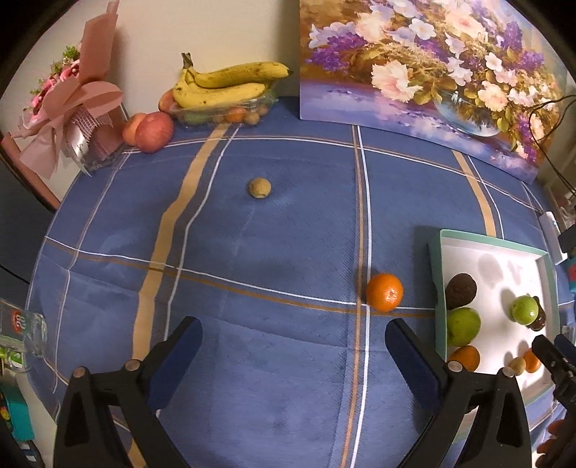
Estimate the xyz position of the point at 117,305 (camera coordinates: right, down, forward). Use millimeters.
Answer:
(-211, 64, 201)

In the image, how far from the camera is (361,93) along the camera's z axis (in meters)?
0.270

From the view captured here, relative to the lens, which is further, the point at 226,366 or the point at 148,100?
the point at 148,100

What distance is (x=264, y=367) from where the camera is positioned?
0.180 metres

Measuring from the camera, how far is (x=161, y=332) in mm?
191

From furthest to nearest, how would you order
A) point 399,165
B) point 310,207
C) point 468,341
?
point 399,165, point 310,207, point 468,341

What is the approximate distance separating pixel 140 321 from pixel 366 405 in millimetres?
248

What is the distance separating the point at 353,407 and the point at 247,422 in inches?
3.86

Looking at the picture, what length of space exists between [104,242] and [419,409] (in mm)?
449

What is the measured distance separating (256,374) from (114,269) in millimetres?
224

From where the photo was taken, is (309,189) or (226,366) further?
(309,189)

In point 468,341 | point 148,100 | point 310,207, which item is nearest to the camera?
point 468,341

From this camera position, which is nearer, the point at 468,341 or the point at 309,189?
the point at 468,341

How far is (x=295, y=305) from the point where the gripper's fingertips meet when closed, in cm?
7.4

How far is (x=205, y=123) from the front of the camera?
33.2 cm

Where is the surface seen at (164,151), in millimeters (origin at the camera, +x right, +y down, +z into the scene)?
(-224, -181, 313)

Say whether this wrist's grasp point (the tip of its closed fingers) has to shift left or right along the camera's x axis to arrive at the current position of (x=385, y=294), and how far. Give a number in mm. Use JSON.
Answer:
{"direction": "right", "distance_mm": 83}

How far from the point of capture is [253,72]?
26.1 cm

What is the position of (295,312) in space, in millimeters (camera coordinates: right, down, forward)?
(3, 55, 201)

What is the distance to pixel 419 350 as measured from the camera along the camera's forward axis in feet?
0.239

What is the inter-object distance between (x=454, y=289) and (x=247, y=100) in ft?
1.242

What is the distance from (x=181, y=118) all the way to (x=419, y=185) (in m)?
0.403

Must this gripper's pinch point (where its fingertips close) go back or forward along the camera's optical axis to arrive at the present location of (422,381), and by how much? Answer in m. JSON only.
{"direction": "back", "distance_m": 0.065}

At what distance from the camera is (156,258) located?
0.740ft

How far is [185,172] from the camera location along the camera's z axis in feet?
0.924

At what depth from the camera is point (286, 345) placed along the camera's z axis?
18.8 cm

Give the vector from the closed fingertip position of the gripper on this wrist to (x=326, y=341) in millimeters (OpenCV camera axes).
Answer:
(32, 46, 58)
